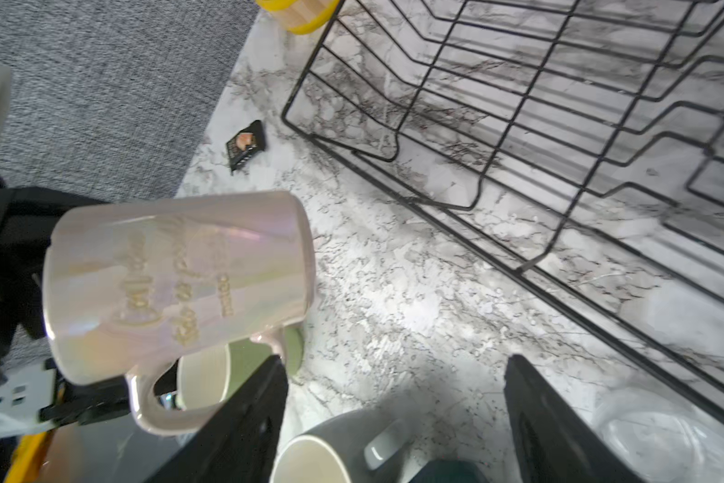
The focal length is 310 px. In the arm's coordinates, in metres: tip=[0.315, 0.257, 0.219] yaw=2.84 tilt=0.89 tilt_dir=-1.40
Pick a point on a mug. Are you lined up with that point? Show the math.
Mug: pixel (175, 277)
Where the gripper would land if it went straight down: (512, 331)
Error right in the image: about -0.119 m
Error up in the image: about 0.031 m
Image right, in the arm's axes = (cos(yaw), sin(yaw)) = (cos(2.84), sin(2.84)) = (-0.955, 0.297)
Image up, in the arm's axes = (-sin(yaw), cos(yaw)) = (-0.297, -0.955)
Move = error right * image right + error up * image up = -0.119 * (-0.955, 0.297) + 0.031 * (-0.297, -0.955) = (0.104, -0.065) m
New position = tip + move = (0.315, 0.257) + (0.104, -0.065) = (0.419, 0.192) m
Length of the move = sqrt(0.104^2 + (-0.065)^2) = 0.123 m
Lined up (within 0.02 m)? 0.123 >= 0.02, so no
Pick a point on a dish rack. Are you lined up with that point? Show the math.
Dish rack: pixel (587, 96)
Where the gripper would land if it went straight down: (512, 331)
Error right in the image: about 0.084 m
Error up in the image: about 0.187 m
Image right, in the arm's axes = (cos(yaw), sin(yaw)) = (cos(2.84), sin(2.84)) = (-0.955, 0.297)
Image up, in the arm's axes = (-sin(yaw), cos(yaw)) = (-0.297, -0.955)
Move = error right * image right + error up * image up = 0.084 * (-0.955, 0.297) + 0.187 * (-0.297, -0.955) = (-0.136, -0.154) m
New position = tip + move = (0.315, 0.257) + (-0.136, -0.154) = (0.179, 0.103) m
Length of the move = sqrt((-0.136)^2 + (-0.154)^2) = 0.205 m
Lined up (within 0.02 m)? 0.205 >= 0.02, so no
